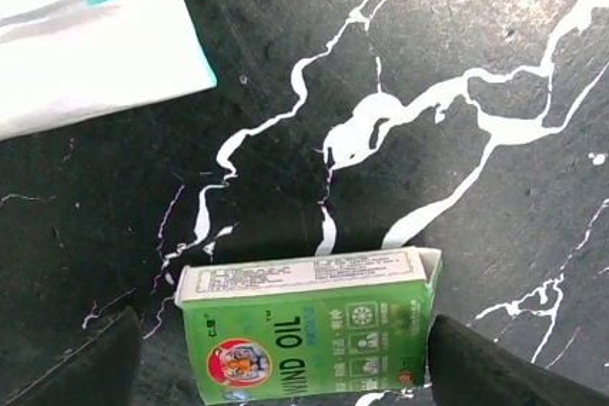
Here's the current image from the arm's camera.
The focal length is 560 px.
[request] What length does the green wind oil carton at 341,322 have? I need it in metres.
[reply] 0.057 metres
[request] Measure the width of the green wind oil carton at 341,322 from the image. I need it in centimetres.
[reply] 3.4 centimetres
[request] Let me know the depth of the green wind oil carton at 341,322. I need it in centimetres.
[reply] 12.9 centimetres
